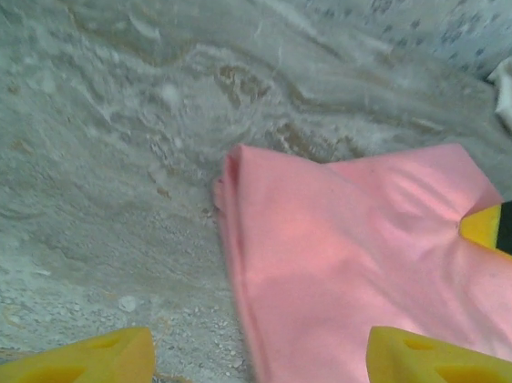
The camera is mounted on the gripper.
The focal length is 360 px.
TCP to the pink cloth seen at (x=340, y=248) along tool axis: 0.160 meters.
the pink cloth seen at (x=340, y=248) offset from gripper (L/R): 0.060 meters right.
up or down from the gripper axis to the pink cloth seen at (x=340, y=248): Down.
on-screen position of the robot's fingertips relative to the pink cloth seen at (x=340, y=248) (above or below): Below.
